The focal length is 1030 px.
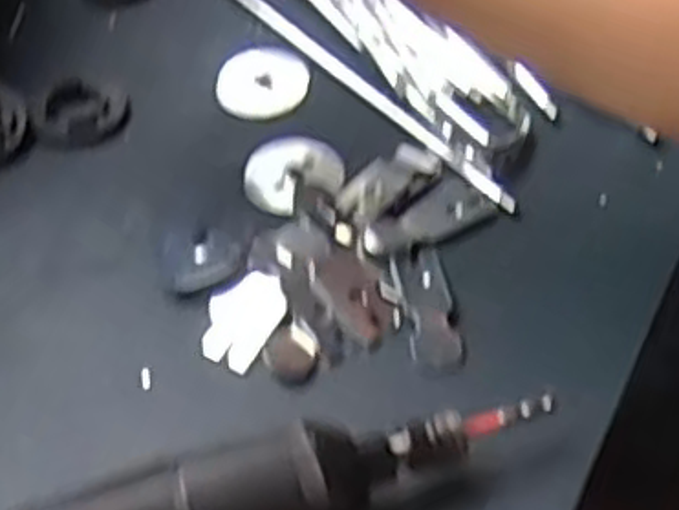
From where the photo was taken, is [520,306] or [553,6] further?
[520,306]

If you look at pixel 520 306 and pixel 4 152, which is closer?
pixel 520 306

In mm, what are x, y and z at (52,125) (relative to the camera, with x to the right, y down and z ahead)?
(-139, -63, 505)

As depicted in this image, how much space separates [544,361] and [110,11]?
0.320 m

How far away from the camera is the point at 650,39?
1.159 feet

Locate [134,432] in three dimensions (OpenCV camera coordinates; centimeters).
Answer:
(-7.8, 6.8, 39.2)

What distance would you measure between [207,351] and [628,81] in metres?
0.192

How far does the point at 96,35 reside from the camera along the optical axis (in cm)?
56.1

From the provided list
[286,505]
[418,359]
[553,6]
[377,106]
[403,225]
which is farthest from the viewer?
[377,106]

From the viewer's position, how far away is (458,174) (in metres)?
0.486

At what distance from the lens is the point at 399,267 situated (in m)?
0.440

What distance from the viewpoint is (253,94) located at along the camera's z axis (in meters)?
0.521

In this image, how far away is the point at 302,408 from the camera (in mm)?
401

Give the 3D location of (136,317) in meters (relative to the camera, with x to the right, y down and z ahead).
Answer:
(-0.084, 0.026, 0.428)

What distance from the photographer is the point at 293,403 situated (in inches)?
15.74

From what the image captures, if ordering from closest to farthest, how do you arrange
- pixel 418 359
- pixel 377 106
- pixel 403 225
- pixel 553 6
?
pixel 553 6 < pixel 418 359 < pixel 403 225 < pixel 377 106

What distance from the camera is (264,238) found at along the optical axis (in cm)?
44.3

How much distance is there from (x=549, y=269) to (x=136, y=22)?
269 millimetres

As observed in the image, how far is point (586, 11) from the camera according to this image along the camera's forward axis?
36.3 cm

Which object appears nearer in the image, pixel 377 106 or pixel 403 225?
pixel 403 225

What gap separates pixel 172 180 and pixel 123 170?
1.02 inches

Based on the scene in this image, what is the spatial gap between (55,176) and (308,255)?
0.138m

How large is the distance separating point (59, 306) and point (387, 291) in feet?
0.450
